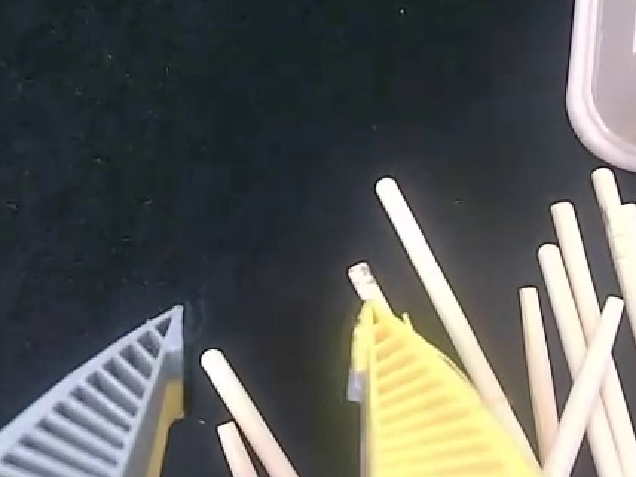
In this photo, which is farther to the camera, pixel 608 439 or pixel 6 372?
pixel 608 439

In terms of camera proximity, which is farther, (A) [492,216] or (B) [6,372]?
(A) [492,216]

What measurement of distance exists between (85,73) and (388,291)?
99mm

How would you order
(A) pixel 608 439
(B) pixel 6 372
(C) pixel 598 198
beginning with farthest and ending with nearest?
(C) pixel 598 198 → (A) pixel 608 439 → (B) pixel 6 372

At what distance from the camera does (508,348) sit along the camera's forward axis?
17.6 cm

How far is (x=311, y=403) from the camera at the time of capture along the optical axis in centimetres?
16.3

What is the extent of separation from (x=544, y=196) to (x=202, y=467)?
0.115 metres

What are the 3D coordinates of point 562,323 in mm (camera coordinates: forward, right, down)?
(180, 62, 22)

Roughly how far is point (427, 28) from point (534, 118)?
0.132 ft

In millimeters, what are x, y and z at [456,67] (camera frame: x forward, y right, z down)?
(199, 40, -49)

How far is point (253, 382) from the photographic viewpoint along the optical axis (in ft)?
0.531

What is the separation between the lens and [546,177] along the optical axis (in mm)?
193

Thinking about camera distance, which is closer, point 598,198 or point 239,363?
point 239,363

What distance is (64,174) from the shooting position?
0.552 feet

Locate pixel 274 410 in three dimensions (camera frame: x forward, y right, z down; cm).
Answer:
(16.1, -1.0, 4.1)

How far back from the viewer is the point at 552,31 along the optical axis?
20.9cm

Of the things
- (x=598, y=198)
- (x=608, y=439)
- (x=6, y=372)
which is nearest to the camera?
(x=6, y=372)

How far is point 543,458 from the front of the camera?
0.555 feet

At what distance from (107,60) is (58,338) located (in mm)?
76

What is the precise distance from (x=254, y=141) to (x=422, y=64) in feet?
0.182

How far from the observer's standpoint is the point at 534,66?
0.669ft

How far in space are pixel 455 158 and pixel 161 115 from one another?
0.081 metres

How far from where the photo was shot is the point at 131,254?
0.165 m
